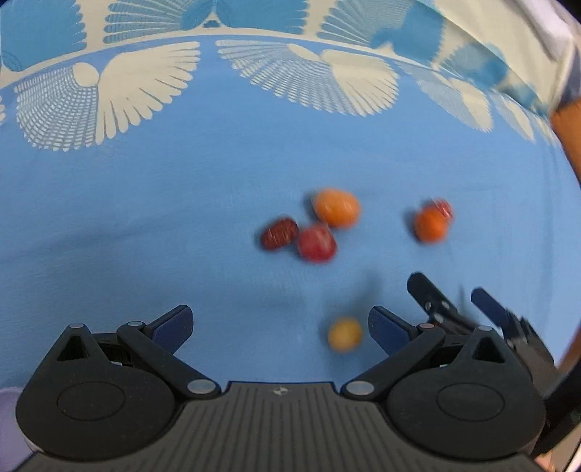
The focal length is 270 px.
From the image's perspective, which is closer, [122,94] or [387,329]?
[387,329]

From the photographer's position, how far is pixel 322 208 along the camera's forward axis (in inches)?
8.61

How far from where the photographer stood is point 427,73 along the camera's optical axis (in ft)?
1.25

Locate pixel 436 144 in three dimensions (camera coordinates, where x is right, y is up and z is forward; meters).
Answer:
(0.213, 0.137, 0.313)

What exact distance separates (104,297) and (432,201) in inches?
13.44

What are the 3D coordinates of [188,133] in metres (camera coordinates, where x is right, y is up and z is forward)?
(-0.093, 0.108, 0.238)

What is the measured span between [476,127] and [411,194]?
28.0 centimetres

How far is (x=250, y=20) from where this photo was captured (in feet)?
0.89

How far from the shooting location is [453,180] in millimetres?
298

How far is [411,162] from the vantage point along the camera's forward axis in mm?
288

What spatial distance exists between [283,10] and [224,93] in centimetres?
16.6

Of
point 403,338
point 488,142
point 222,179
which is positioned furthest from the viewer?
point 488,142

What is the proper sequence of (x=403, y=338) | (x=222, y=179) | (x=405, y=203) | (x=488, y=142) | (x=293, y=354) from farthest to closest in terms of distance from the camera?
(x=488, y=142) > (x=405, y=203) > (x=222, y=179) > (x=293, y=354) > (x=403, y=338)

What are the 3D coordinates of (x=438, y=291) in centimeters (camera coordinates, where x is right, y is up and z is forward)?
(11.1, -3.4, 16.8)

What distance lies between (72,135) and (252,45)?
0.829 feet

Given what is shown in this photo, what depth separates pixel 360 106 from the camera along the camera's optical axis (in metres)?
0.30

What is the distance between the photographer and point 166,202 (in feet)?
0.70

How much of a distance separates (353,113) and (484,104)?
1.354 ft

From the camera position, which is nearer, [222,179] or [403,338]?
[403,338]

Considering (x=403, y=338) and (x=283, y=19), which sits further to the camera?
(x=283, y=19)

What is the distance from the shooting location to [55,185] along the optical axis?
19.2 centimetres

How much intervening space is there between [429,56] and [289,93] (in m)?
0.36

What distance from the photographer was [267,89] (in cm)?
27.6
